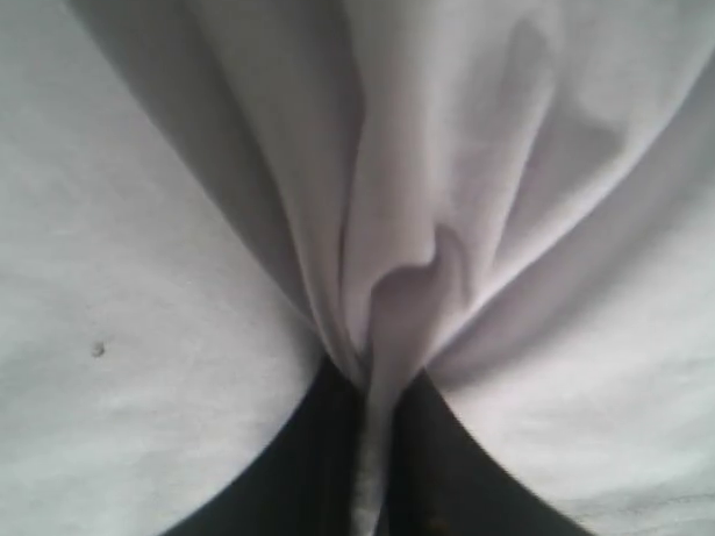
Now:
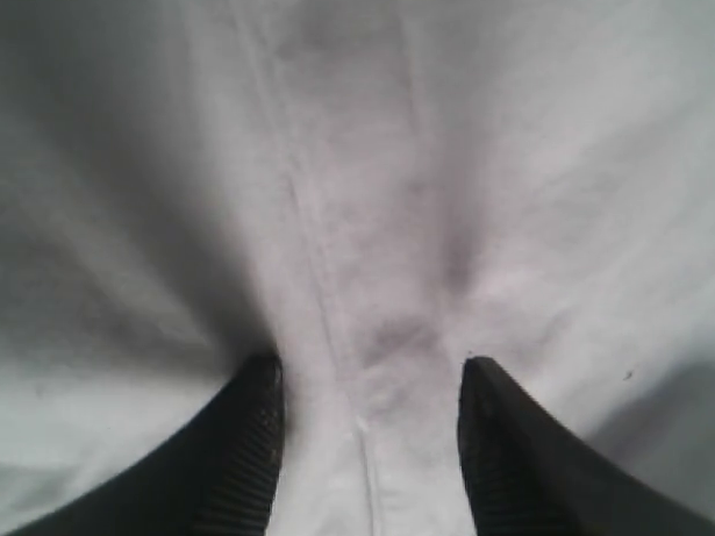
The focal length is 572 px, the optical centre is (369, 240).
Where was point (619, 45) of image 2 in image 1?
out of view
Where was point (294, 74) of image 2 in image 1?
out of view
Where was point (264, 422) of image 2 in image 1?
on the gripper
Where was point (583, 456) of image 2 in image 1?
on the gripper
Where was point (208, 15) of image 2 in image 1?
out of view
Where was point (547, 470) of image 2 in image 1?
on the gripper
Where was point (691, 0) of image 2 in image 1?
out of view
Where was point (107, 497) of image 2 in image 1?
on the gripper
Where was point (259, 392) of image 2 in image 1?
on the gripper
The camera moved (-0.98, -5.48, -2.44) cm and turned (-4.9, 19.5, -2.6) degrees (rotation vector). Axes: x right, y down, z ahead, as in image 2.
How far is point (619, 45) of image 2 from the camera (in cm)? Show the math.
Same point in image 1: out of view, so can't triangulate
Estimated depth ≈ 10.8 cm
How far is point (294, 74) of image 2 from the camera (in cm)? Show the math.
Same point in image 1: out of view, so can't triangulate
Estimated depth ≈ 8.9 cm
